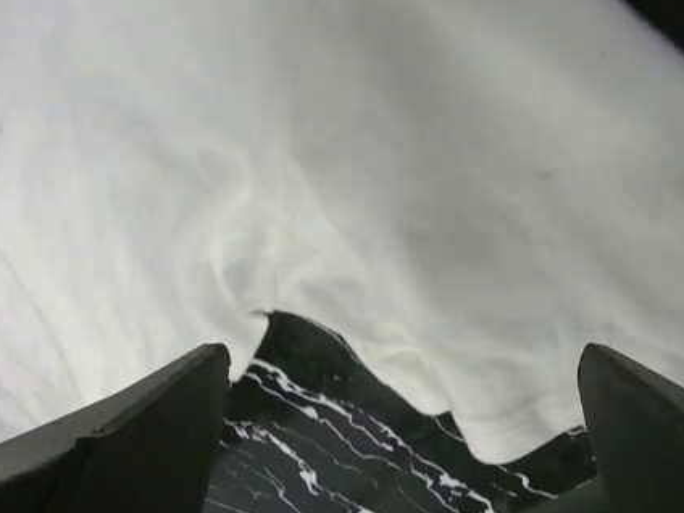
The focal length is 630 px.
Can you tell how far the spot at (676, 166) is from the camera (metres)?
0.154 metres

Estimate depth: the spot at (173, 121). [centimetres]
21.5 centimetres

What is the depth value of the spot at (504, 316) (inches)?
8.2 inches

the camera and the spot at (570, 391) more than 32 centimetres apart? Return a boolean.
false

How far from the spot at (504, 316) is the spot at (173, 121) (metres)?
0.127 metres

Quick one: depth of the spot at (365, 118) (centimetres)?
18.4 centimetres

